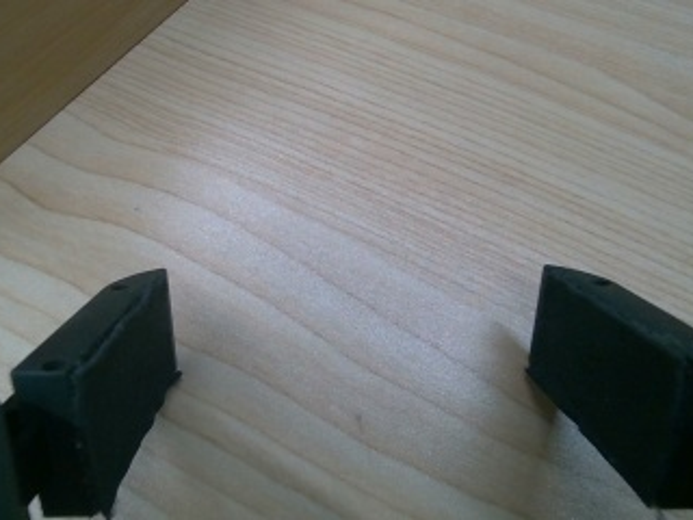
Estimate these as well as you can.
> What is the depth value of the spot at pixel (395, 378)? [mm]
102
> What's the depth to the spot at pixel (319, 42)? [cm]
15.5
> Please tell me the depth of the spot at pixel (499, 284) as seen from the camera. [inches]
4.5
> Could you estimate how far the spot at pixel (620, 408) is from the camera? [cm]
7.1
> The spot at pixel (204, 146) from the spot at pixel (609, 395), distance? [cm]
11.1
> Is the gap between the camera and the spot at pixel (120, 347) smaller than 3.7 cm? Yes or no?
no
